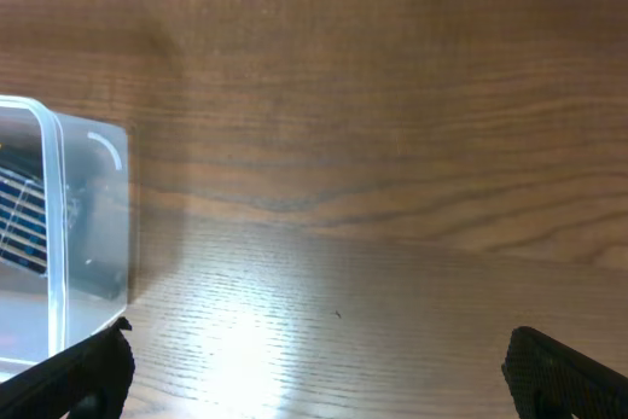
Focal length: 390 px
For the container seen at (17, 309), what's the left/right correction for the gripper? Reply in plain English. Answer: It comes to 28.0 cm left.
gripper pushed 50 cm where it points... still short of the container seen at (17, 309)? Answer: No
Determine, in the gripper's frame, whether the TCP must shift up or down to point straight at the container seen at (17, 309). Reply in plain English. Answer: Move down.
